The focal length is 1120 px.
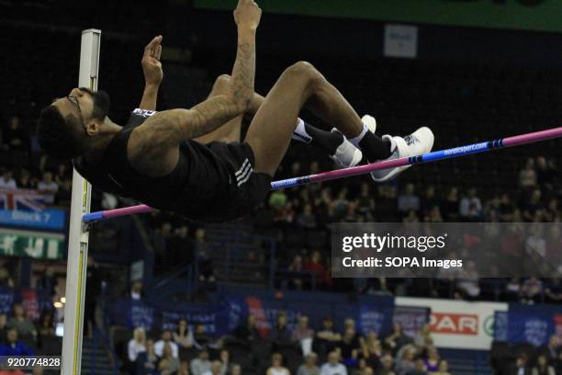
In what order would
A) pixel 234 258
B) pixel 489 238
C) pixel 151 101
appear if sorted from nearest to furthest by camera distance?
pixel 151 101
pixel 489 238
pixel 234 258

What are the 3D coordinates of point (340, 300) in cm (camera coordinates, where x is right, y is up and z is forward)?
(80, -152, 1512)

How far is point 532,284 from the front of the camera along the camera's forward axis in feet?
52.2

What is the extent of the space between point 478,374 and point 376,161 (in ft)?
31.4

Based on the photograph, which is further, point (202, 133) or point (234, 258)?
point (234, 258)

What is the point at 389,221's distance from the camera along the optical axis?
17.4 m

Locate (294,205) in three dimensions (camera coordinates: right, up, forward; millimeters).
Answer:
(205, -276, 17219)

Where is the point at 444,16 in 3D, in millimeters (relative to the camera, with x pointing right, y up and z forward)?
(3113, 3253, 21250)

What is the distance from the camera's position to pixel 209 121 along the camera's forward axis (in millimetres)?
4625

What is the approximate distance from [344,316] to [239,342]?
1695 millimetres

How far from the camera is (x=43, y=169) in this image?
52.4ft

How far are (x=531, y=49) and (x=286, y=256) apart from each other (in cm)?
764

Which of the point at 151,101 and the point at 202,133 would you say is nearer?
the point at 202,133

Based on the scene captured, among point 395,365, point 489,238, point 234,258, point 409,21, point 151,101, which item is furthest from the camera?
point 409,21

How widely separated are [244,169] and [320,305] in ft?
32.6

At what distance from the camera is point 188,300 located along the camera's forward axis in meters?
14.8

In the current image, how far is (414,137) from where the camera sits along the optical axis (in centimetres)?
569

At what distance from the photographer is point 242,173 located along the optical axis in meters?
4.94

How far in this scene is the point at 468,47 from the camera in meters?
21.7

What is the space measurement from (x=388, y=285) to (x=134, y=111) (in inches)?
443

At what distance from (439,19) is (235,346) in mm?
9998

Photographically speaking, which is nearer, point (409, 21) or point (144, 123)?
point (144, 123)

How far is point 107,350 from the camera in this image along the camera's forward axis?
44.8ft
